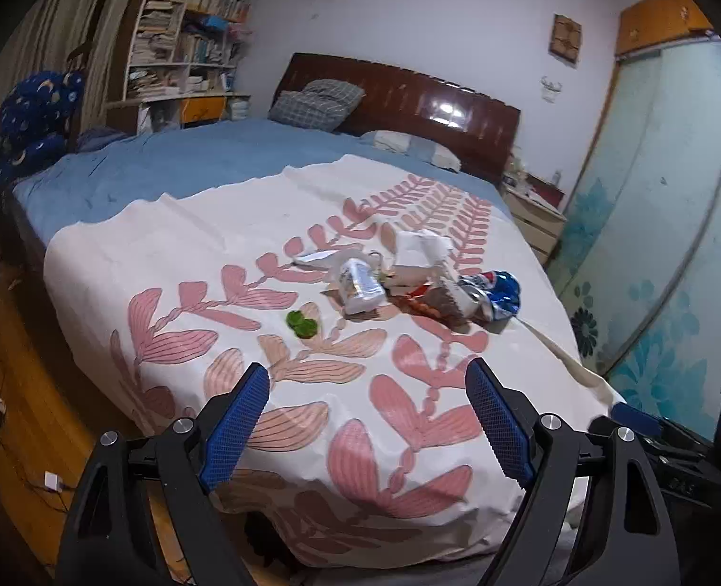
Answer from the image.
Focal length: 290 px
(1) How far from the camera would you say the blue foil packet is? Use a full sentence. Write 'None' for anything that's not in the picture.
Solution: The blue foil packet is at a depth of 15.6 in.
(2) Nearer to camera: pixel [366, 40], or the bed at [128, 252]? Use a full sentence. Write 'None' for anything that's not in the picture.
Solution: Of the bed at [128, 252] and pixel [366, 40], the one nearer the lens is the bed at [128, 252].
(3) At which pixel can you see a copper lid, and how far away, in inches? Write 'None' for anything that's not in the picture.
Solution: None
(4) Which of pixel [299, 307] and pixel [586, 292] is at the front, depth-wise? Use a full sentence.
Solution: In this photo, of pixel [299, 307] and pixel [586, 292], the one closer to the camera is pixel [299, 307].
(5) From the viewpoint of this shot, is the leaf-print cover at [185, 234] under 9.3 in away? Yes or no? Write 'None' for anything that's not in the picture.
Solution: no
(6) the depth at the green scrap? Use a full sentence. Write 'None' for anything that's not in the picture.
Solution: The distance from the camera to the green scrap is 12.2 in.
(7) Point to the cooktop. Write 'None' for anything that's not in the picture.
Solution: None
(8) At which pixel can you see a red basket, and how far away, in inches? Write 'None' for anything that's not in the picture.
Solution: None
